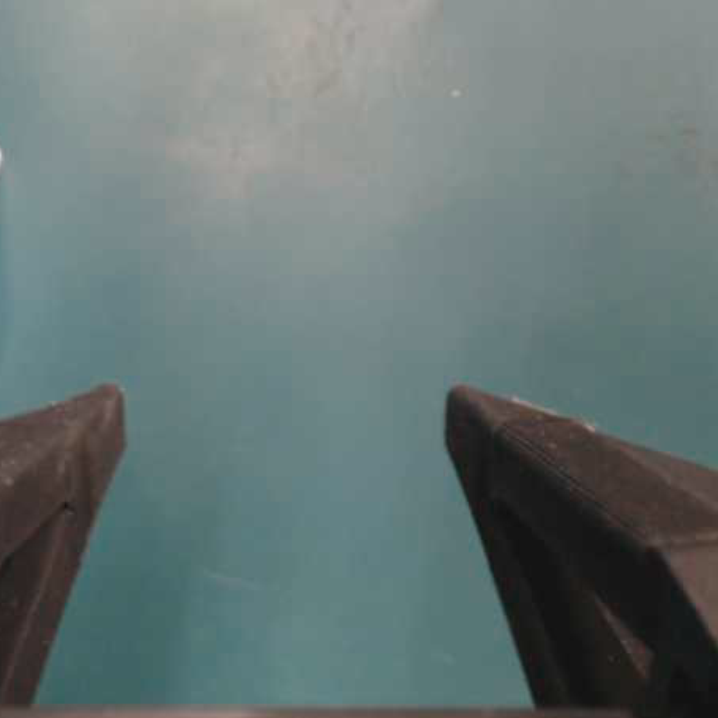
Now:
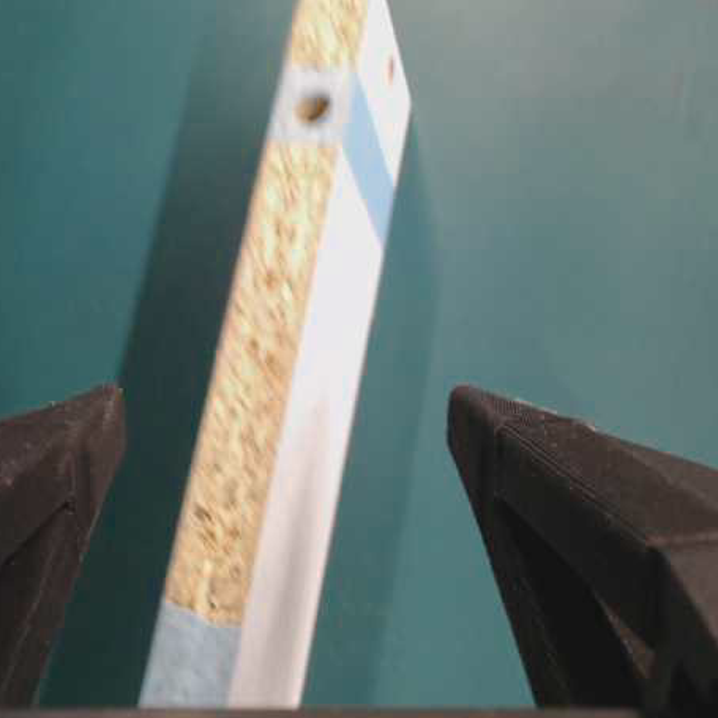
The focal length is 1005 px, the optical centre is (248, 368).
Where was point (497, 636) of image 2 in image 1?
hidden
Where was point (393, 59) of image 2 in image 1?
out of view
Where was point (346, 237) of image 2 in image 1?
out of view
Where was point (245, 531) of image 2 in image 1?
out of view
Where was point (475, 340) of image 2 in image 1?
[39, 380]
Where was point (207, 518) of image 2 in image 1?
out of view
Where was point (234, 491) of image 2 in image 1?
out of view
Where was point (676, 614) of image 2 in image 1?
on the gripper
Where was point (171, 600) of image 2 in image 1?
out of view
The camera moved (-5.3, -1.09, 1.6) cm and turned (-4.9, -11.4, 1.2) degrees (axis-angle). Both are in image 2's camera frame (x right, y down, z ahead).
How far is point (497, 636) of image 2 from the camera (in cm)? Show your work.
Match in image 1: hidden, so can't triangulate
Depth by eye ≈ 20.8 cm
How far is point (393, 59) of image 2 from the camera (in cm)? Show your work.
Match in image 1: out of view, so can't triangulate
Depth by eye ≈ 22.4 cm
